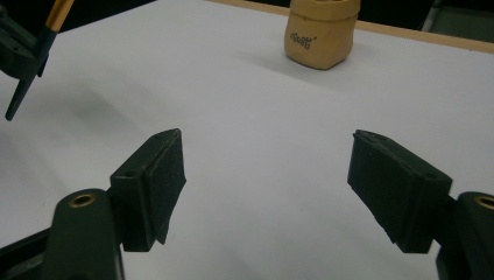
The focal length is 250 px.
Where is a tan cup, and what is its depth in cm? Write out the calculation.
Position in the image: (322, 19)
Opposite edges: (286, 25), (352, 37)
Span in the image = sqrt((352 - 286)^2 + (37 - 25)^2) = 67 px
Real span: about 7.7 cm
Depth = focal length * real span / span in the image = 250 * 7.7 / 67 = 28.7 cm
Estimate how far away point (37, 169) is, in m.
0.22
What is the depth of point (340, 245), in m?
0.16
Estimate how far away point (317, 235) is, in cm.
16.3
